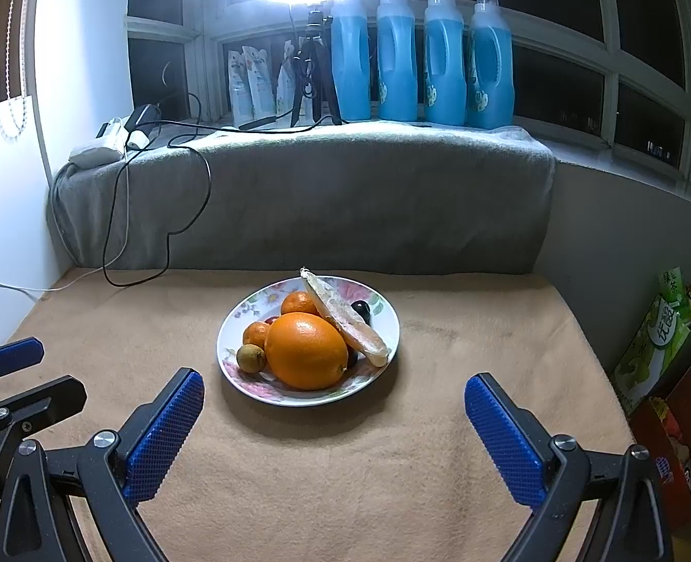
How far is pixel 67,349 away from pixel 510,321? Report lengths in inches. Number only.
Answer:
23
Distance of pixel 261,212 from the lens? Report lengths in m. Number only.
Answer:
0.40
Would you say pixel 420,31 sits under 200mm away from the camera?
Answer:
No
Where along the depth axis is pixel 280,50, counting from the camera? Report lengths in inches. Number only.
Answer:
29
